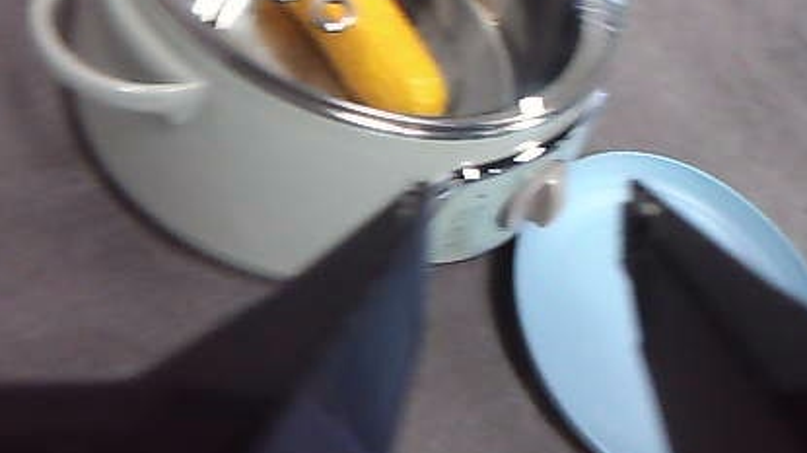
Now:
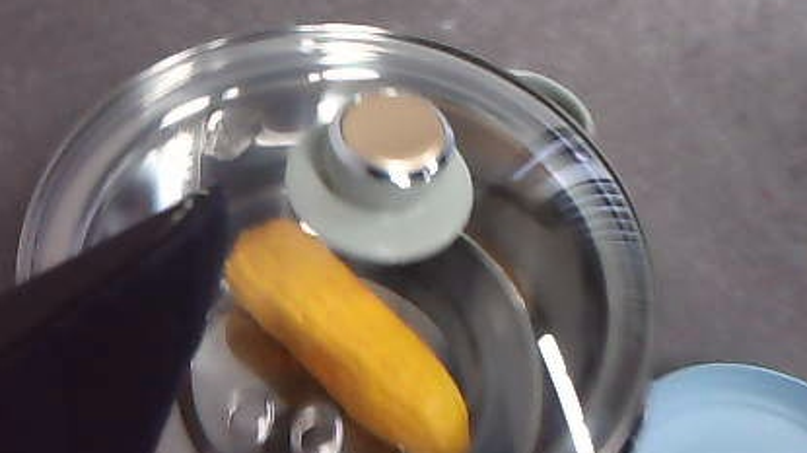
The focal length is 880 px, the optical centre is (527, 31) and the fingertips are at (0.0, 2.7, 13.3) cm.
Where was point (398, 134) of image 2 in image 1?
out of view
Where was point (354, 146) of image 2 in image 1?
out of view
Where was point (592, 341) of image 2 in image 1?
[561, 53]
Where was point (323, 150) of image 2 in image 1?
out of view
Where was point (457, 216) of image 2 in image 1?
out of view
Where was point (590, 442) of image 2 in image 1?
[541, 101]
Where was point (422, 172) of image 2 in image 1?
out of view
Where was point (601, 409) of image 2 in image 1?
[558, 88]
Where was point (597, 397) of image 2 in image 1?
[556, 80]
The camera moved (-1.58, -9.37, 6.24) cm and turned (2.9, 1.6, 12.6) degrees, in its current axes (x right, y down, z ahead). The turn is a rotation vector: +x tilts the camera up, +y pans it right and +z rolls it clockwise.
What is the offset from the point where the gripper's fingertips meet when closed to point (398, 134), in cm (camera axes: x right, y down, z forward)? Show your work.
Same point in image 1: out of view, so can't triangulate
Depth by eye ≈ 32.9 cm
Right of the camera = (x - centre x) · depth / focal length = (398 - 527) · 32.9 / 880 = -4.8 cm
Down from the camera = (y - centre y) · depth / focal length = (134 - 31) · 32.9 / 880 = 3.9 cm
From the fingertips = (right, down, depth) - fingertips = (-4.8, 3.9, 32.9) - (0.0, 2.7, 13.3) = (-4.8, 1.2, 19.6) cm
Is that point where the fingertips would close? no
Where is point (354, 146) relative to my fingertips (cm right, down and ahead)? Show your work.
Same point in image 1: out of view, so can't triangulate
Depth by eye ≈ 32.1 cm
Right of the camera = (x - centre x) · depth / focal length = (354 - 527) · 32.1 / 880 = -6.3 cm
Down from the camera = (y - centre y) · depth / focal length = (146 - 31) · 32.1 / 880 = 4.2 cm
From the fingertips = (right, down, depth) - fingertips = (-6.3, 4.2, 32.1) - (0.0, 2.7, 13.3) = (-6.3, 1.5, 18.8) cm
Is that point where the fingertips would close? no
